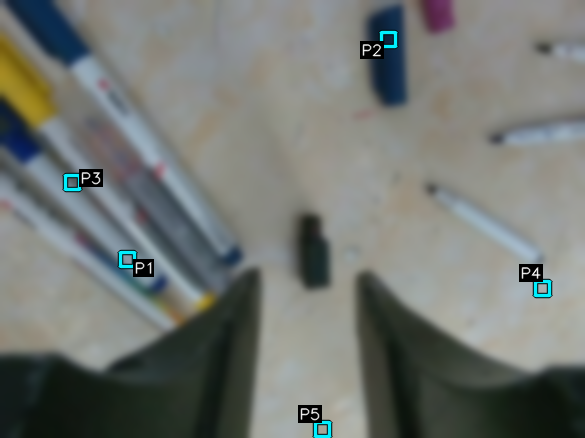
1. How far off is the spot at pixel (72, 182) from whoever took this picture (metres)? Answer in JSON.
{"answer_m": 0.172}
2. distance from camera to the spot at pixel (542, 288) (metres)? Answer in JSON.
{"answer_m": 0.254}
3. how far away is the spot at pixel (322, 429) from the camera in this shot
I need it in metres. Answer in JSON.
{"answer_m": 0.239}
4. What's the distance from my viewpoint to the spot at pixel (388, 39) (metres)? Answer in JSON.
{"answer_m": 0.185}
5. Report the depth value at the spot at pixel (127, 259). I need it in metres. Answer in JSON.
{"answer_m": 0.183}
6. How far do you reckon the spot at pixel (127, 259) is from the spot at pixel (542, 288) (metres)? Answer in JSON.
{"answer_m": 0.230}
